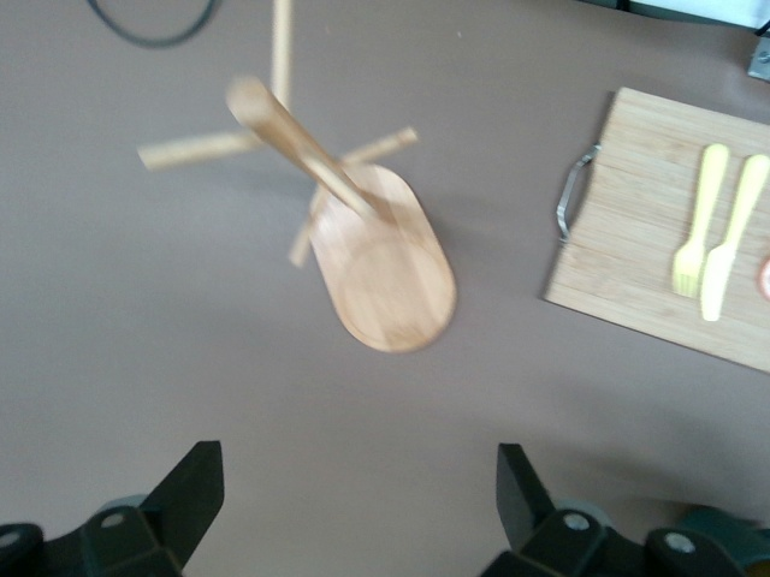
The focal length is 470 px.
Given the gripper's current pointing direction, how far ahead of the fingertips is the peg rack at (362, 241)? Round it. The gripper's remaining advance to be level with the peg rack at (362, 241) is 38 centimetres.
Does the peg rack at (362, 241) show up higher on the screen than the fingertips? Yes.
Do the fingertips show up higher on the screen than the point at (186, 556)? Yes.
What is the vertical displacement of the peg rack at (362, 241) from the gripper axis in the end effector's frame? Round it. On the wrist cam picture, the peg rack at (362, 241) is away from where the fingers aim, vertically, by 9 centimetres up.
